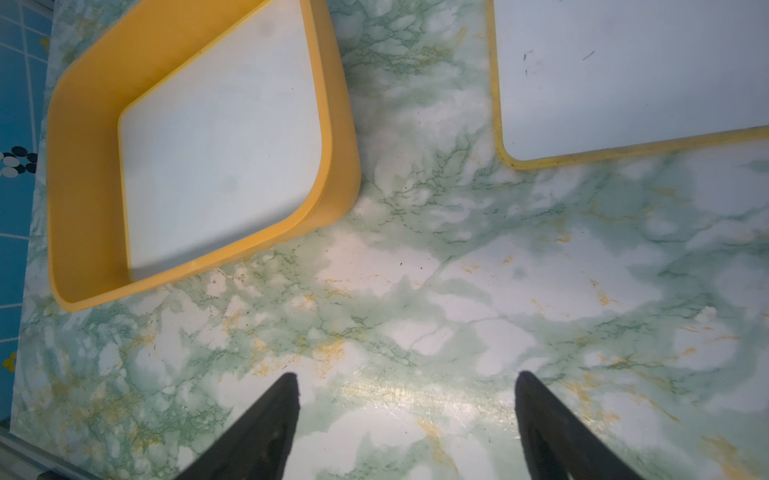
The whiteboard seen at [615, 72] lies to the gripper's right.
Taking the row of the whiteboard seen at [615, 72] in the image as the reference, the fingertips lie below it.
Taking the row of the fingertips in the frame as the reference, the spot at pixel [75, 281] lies above it.
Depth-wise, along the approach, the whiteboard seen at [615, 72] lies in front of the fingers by 0.144 m.
